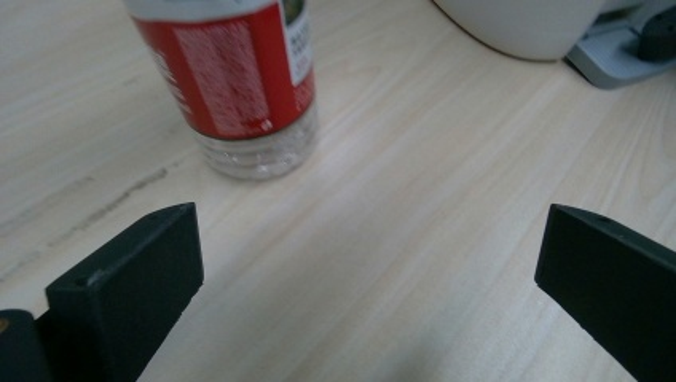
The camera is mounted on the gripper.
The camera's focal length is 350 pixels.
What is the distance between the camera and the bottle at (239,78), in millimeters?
It's 123 mm away.
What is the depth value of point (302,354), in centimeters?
Roughly 13.6 cm.
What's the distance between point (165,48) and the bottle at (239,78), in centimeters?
Estimated: 2.5 cm.
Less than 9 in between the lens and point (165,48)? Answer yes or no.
Yes.
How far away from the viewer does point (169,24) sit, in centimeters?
Roughly 10.6 cm from the viewpoint.
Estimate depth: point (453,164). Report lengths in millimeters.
188 mm, roughly.
